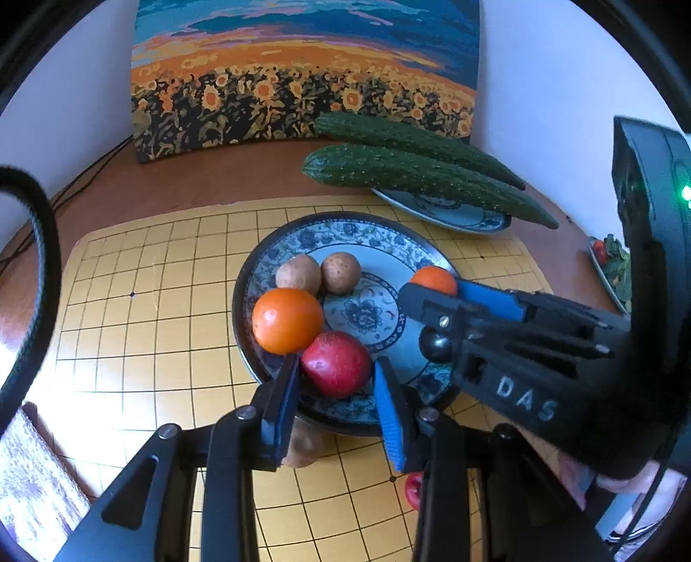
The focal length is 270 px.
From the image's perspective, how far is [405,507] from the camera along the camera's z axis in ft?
0.337

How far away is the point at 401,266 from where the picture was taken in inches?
7.29

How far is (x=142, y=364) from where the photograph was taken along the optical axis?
122 millimetres

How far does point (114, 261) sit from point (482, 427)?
11.33 inches

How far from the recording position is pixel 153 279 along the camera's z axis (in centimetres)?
15.3

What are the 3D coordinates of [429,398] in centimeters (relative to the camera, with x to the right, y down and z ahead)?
(5.1, 5.6, 12.8)

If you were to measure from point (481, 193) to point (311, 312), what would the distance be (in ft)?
0.595

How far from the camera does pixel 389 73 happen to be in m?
0.254

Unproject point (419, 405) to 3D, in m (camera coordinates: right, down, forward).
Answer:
(0.030, 0.039, 0.084)

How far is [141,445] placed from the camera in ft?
0.319

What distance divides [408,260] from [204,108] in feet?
0.925

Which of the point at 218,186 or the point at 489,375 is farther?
the point at 218,186

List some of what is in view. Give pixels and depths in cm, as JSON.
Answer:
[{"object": "red apple", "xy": [335, 363], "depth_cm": 10.9}, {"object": "gridded yellow mat", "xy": [164, 277], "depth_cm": 15.5}, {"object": "fruit plate", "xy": [346, 231], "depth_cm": 19.0}, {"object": "brown fruit", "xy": [301, 445], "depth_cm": 10.0}, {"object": "small red fruit", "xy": [413, 491], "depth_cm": 9.4}, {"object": "brown tabletop", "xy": [216, 177], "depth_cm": 22.7}]

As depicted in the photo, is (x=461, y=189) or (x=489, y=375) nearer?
(x=489, y=375)

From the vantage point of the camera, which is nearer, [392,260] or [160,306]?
[160,306]

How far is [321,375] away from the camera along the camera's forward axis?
10.9 centimetres

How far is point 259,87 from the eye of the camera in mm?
230

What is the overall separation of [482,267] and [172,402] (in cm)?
25.0
